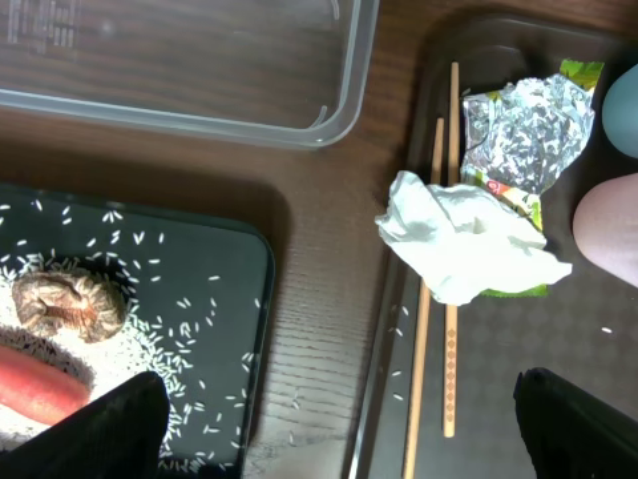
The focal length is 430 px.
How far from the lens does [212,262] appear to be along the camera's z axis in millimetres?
280

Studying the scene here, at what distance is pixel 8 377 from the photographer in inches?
10.30

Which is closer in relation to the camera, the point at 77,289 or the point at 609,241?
the point at 609,241

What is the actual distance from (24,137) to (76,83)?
48mm

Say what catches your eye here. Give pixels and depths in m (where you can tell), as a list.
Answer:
- wrapper (527, 128): 0.242 m
- chopsticks (449, 346): 0.274 m
- napkin (468, 245): 0.240 m
- clear tub (181, 80)

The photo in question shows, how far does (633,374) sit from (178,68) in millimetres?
357

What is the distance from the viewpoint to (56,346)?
11.19 inches

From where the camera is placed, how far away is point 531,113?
24.0 cm

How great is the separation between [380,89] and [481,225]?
10.6cm

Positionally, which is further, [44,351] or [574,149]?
[44,351]

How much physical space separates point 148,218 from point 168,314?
0.062m

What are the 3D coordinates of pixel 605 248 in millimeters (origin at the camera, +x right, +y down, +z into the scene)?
(157, 5, 226)

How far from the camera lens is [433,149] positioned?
0.266m

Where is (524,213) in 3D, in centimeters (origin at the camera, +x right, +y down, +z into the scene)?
(12.8, -1.6, 26.1)

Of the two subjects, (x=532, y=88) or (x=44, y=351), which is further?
(x=44, y=351)

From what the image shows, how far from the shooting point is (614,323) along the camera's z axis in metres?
0.273

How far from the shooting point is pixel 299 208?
0.279 metres

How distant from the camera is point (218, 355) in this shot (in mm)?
284
